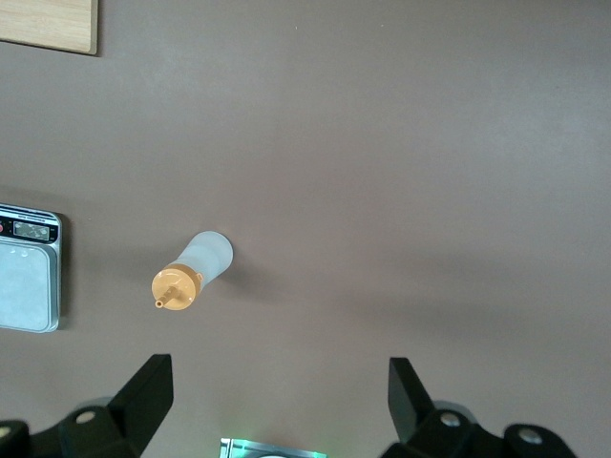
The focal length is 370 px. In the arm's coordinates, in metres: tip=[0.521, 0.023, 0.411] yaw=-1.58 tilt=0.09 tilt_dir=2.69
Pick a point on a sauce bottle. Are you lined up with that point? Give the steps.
Sauce bottle: pixel (195, 271)
Spot straight below the gripper: (308, 216)
Offset right in the picture ≈ -0.136 m
Offset up in the picture ≈ -0.045 m
Picture right, in the arm's axes = (cos(yaw), sin(yaw)) = (cos(-1.58), sin(-1.58)) = (-0.009, -1.000)
Picture up, in the arm's axes = (-sin(yaw), cos(yaw)) = (1.000, -0.009)
Move = offset right × picture right + offset up × picture up = -0.136 × (-0.009, -1.000) + (-0.045) × (1.000, -0.009) = (-0.044, 0.136) m
Goal = tip + move = (0.521, 0.023) + (-0.044, 0.136) = (0.477, 0.159) m
Length of the move = √((-0.044)² + 0.136²) = 0.143 m
Lined up (within 0.02 m)? 0.143 ≥ 0.02, so no
